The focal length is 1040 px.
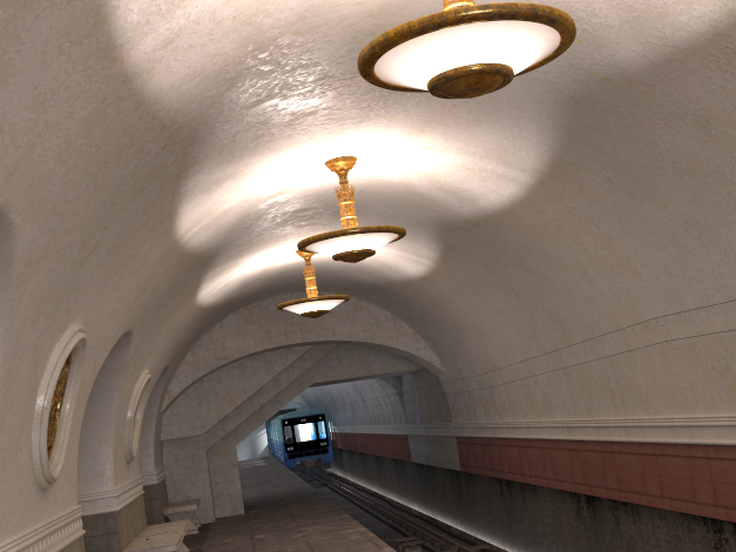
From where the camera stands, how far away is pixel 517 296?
505 inches

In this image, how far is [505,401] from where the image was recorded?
1585cm

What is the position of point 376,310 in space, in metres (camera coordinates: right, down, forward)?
(0.15, 0.64, 19.19)

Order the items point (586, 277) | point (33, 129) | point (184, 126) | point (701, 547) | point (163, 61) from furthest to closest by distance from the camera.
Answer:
point (586, 277), point (701, 547), point (184, 126), point (163, 61), point (33, 129)

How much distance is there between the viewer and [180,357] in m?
17.7

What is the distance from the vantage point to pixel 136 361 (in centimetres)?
1233

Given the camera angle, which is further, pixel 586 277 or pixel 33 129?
pixel 586 277

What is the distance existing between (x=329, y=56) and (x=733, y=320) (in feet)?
12.8

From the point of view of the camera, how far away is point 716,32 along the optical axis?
19.2 ft

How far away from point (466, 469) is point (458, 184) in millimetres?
10129

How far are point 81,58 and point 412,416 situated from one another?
2058 centimetres

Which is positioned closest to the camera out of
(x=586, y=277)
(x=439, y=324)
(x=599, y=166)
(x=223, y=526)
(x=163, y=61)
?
(x=163, y=61)

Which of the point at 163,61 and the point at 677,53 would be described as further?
the point at 677,53

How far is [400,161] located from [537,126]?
1.95 m

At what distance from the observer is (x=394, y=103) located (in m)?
8.10

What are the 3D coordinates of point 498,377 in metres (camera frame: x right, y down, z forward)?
(2.00, 1.56, 15.85)

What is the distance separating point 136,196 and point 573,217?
427cm

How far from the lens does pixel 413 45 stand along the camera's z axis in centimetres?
453

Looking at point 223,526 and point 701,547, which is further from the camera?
point 223,526

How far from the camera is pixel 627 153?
7.85 metres

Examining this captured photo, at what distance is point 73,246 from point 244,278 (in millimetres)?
8764

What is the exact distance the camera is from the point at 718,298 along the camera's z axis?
27.3 ft

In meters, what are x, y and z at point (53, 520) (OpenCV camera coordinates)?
(-2.37, 1.85, 7.82)
